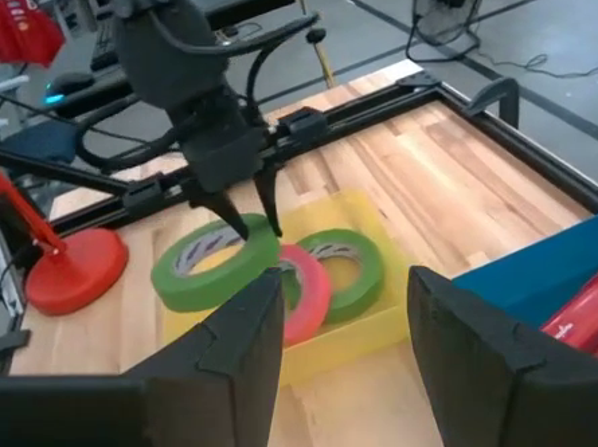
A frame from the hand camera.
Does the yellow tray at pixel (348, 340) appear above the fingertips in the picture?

No.

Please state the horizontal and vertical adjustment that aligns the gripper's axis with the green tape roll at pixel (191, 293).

Move the gripper 10.8 cm to the left and 13.6 cm down.

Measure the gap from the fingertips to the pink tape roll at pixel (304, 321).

Close to 34.2 cm.

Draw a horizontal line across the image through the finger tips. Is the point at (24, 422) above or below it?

In the image, the point at (24, 422) is below the finger tips.

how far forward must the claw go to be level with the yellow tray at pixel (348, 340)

24.8 cm.

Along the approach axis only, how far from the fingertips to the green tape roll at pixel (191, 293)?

Looks like 22.0 cm.

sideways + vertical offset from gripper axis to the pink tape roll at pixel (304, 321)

To center the pink tape roll at pixel (304, 321) on the tool axis, the gripper moves 1.5 cm to the left and 20.2 cm down.

